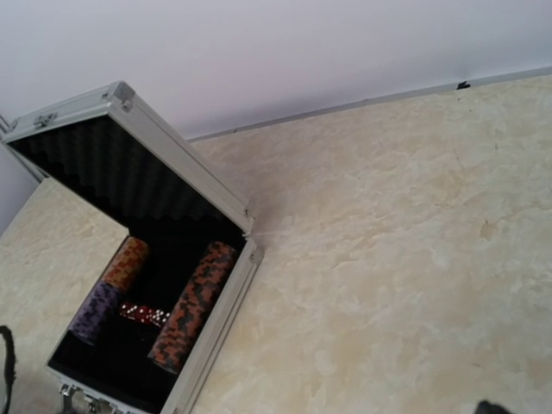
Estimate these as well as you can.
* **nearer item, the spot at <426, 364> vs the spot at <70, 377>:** The spot at <426, 364>.
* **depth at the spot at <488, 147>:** 44.2 centimetres.
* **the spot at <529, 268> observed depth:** 33.2 centimetres.
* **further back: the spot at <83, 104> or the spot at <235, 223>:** The spot at <235, 223>.
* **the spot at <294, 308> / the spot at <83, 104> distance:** 26.3 centimetres.
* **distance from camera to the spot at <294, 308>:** 41.4 centimetres.
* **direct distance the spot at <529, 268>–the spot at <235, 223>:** 27.5 centimetres.
